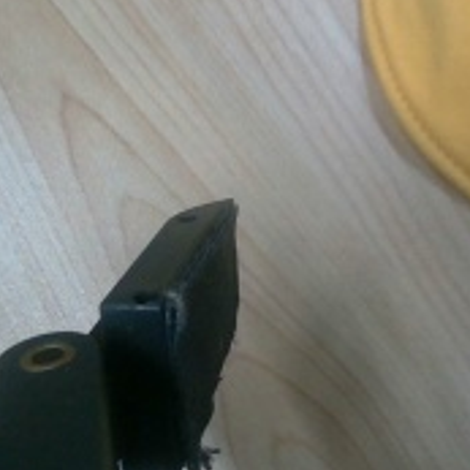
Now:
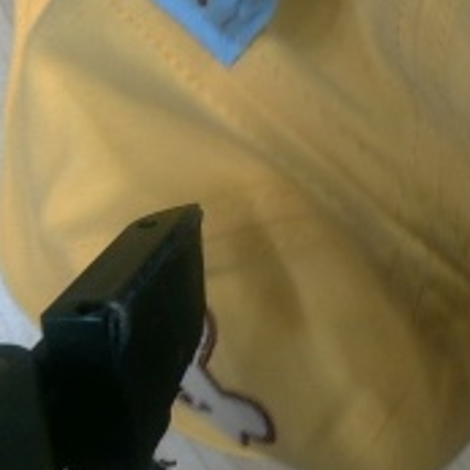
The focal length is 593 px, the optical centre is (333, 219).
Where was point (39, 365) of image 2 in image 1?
on the gripper
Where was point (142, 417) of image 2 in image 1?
on the gripper
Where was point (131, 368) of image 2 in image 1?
on the gripper
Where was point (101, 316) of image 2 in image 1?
on the gripper
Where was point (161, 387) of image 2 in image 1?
on the gripper
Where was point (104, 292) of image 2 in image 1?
on the gripper
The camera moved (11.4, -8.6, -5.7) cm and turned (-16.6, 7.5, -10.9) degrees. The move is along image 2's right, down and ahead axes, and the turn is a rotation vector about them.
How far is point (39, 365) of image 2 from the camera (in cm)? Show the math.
Match in image 1: it moves with the camera, so can't triangulate
Estimated depth ≈ 6.8 cm
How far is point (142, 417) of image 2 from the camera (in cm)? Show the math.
Match in image 1: it moves with the camera, so can't triangulate
Estimated depth ≈ 7.6 cm
